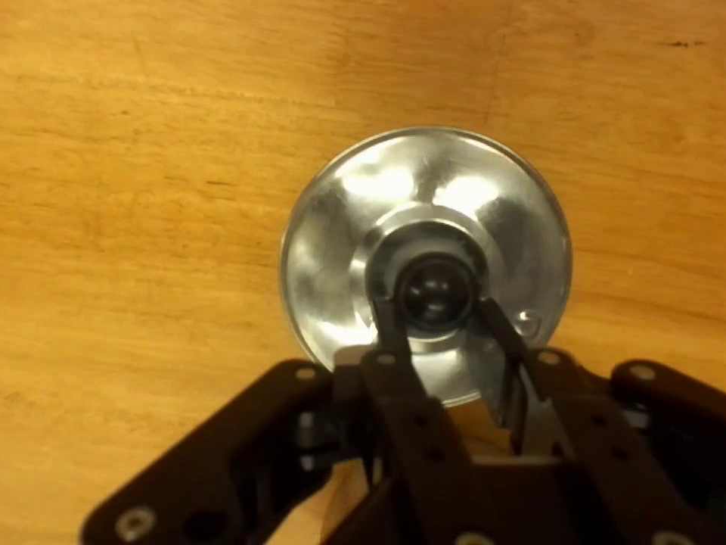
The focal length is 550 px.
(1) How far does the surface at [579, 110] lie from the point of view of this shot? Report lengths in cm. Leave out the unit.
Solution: 23.1
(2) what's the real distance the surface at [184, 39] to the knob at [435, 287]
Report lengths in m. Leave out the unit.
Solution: 0.146
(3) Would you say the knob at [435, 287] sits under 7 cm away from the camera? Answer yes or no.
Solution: No.
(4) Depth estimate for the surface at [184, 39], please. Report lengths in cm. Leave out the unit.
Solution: 22.2
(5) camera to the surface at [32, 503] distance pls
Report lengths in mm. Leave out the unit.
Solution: 278
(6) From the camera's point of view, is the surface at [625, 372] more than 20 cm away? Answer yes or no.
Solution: No.
